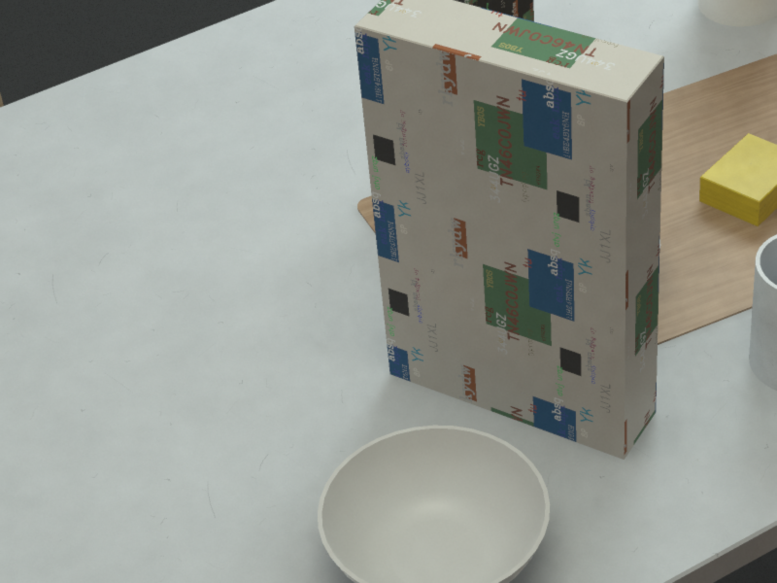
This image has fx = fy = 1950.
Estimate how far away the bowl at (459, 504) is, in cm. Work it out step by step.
Physical size ≈ 15.2 cm
Endpoints: (319, 504), (549, 504)
Size in pixels = 549 - 319 = 230 px
Depth = focal length · physical size / size in pixels = 1950 · 15.2 / 230 = 128.9 cm
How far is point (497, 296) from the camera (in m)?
1.33
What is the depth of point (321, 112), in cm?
169.9
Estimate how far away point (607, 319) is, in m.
1.28
